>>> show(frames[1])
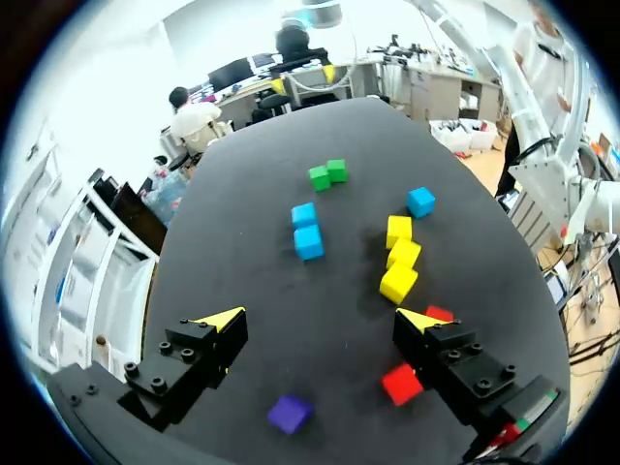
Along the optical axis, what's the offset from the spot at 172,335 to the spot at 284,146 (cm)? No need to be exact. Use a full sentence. Along the optical axis, the spot at 284,146 is offset behind the spot at 172,335 by 43 cm.
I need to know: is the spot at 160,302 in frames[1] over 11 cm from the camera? Yes
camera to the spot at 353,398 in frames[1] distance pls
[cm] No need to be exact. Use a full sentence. Seen from the camera, the spot at 353,398 in frames[1] lies at a depth of 16 cm.
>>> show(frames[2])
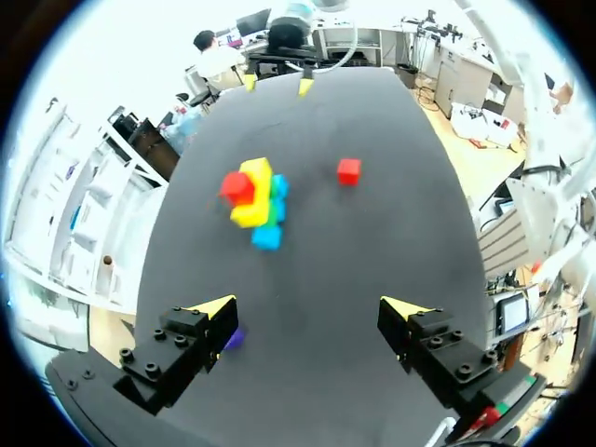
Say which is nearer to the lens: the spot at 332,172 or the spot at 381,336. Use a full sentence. Comparing the spot at 332,172 with the spot at 381,336, the nearer to the camera is the spot at 381,336.
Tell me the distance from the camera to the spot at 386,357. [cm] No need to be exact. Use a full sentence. The camera depth at the spot at 386,357 is 20 cm.
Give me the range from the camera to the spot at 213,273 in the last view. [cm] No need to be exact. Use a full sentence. Relative to the camera, the spot at 213,273 in the last view sits at a depth of 30 cm.
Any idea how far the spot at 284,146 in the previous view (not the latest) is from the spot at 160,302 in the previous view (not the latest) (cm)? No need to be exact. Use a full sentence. The real-world distance between the spot at 284,146 in the previous view (not the latest) and the spot at 160,302 in the previous view (not the latest) is approximately 46 cm.
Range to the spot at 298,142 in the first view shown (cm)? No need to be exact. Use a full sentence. Seen from the camera, the spot at 298,142 in the first view shown lies at a depth of 49 cm.
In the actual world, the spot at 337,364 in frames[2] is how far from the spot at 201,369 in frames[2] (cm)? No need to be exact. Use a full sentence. In the real scene, the spot at 337,364 in frames[2] and the spot at 201,369 in frames[2] are separated by 22 cm, point to point.
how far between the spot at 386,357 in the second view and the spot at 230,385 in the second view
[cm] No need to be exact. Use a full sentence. The spot at 386,357 in the second view and the spot at 230,385 in the second view sit about 23 cm from each other.
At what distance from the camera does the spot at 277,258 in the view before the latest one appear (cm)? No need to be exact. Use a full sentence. In camera coordinates, the spot at 277,258 in the view before the latest one has a depth of 29 cm.
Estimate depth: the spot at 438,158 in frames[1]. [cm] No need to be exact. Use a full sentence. The spot at 438,158 in frames[1] lies at roughly 36 cm from the camera.
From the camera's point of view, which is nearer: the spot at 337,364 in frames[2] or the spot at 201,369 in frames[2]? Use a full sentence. Of the spot at 337,364 in frames[2] and the spot at 201,369 in frames[2], nearest the camera position is the spot at 201,369 in frames[2].
